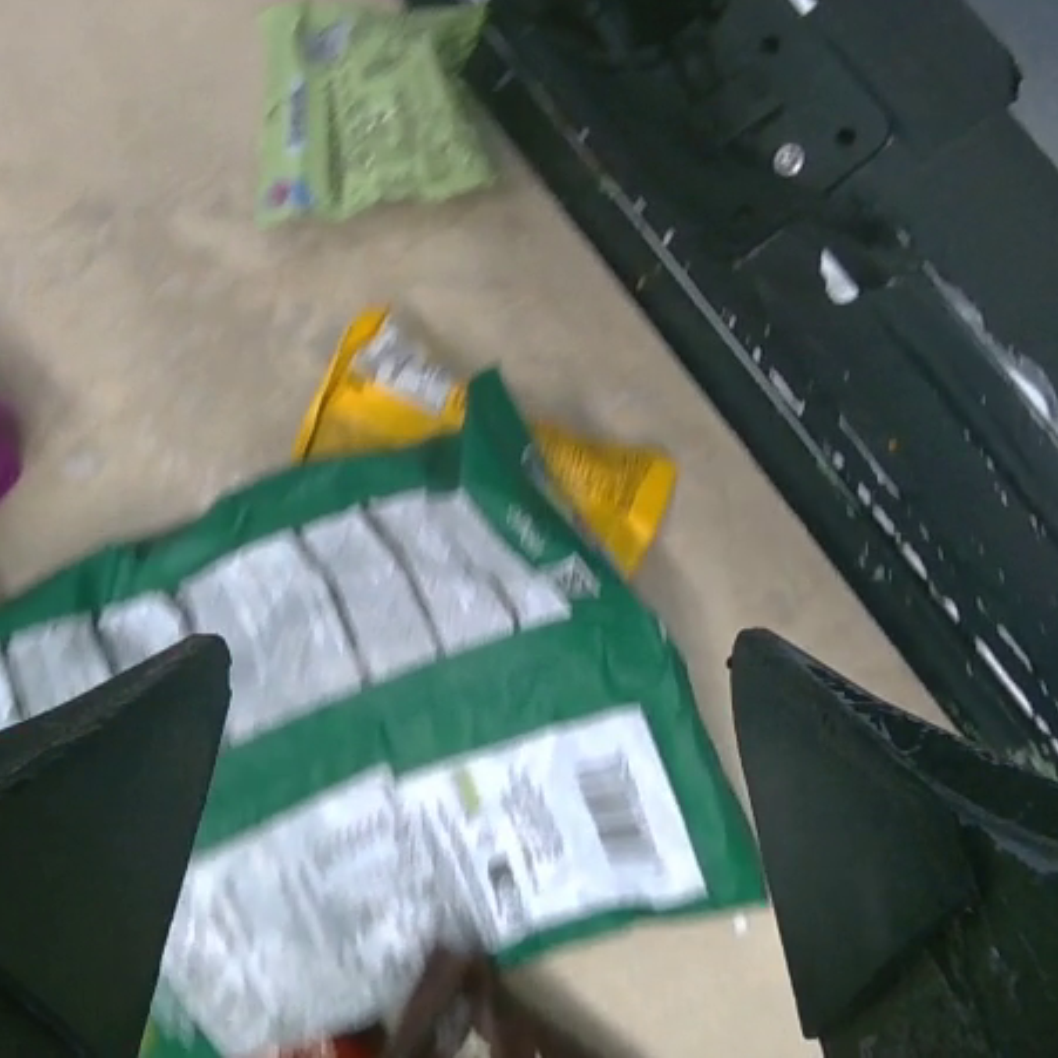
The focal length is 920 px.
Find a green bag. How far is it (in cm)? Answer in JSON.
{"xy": [472, 758], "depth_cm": 31.3}
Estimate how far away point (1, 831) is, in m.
0.083
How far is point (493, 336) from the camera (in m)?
0.328
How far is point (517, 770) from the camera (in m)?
0.310
